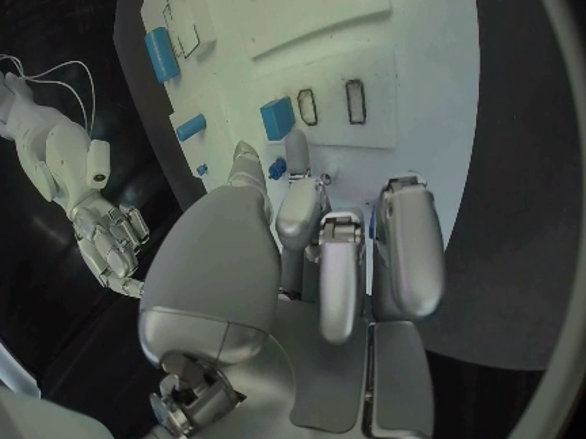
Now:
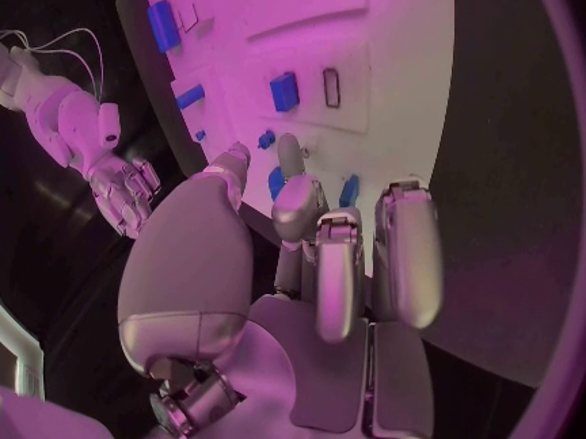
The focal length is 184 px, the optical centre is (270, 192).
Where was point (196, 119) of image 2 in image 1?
[196, 153]
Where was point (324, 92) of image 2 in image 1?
[347, 108]
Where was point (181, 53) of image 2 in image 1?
[180, 82]
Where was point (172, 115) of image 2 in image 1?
[171, 151]
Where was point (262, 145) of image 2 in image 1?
[273, 175]
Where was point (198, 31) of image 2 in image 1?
[199, 57]
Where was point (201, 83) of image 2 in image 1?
[202, 112]
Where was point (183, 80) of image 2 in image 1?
[183, 111]
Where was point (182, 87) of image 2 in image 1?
[181, 118]
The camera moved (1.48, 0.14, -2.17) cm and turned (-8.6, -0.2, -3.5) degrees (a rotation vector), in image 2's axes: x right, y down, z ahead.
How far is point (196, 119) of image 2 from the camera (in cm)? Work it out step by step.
In image 1: (196, 153)
Lens distortion: too large to triangulate
Depth by eye ≈ 28.6 cm
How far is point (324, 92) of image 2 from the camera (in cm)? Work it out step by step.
In image 1: (347, 108)
Lens distortion: too large to triangulate
Depth by eye ≈ 12.5 cm
